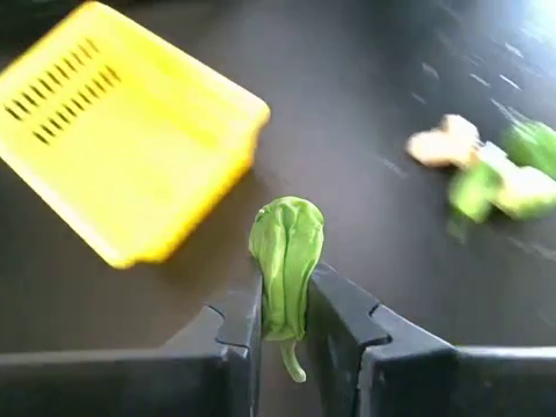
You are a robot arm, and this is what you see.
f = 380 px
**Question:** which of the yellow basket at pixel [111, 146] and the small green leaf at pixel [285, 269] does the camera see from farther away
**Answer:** the yellow basket

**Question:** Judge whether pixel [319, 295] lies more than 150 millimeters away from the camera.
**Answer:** no

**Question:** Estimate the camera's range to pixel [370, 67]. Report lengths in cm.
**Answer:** approximately 26.9 centimeters

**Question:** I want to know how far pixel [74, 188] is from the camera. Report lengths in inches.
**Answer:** approximately 9.6 inches

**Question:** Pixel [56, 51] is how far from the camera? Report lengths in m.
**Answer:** approximately 0.226 meters

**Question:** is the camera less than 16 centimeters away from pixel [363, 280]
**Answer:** no

